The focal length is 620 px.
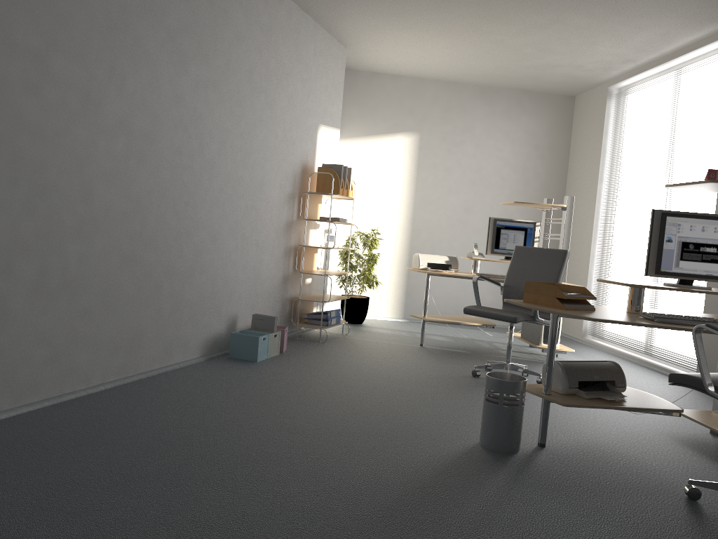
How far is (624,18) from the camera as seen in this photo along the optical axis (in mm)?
5147

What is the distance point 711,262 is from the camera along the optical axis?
344 centimetres

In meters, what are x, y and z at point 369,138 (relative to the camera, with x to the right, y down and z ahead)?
(0.13, -1.59, 7.56)

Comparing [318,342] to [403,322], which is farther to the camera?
[403,322]

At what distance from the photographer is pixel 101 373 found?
11.9 feet

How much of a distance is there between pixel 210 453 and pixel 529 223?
433 cm

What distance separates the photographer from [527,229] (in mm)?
6186

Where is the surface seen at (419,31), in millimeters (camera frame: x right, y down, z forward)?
(575, -2257, 5897)

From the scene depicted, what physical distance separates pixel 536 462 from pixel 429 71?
5340 mm

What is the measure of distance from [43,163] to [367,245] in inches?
168

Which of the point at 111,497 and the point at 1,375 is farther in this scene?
the point at 1,375

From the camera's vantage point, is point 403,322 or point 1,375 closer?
point 1,375

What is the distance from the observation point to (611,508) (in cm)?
255

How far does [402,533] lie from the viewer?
2.18m

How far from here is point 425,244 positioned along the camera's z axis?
7731mm

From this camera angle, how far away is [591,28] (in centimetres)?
544

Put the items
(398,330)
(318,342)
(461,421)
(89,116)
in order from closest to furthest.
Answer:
1. (89,116)
2. (461,421)
3. (318,342)
4. (398,330)

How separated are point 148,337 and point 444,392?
79.0 inches

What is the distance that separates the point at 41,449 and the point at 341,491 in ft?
4.27

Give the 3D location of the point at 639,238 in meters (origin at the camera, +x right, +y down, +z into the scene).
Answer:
(2.85, -0.31, 6.33)

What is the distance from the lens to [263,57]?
5.04 metres

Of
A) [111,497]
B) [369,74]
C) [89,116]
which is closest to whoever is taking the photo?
[111,497]

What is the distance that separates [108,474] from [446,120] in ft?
20.3
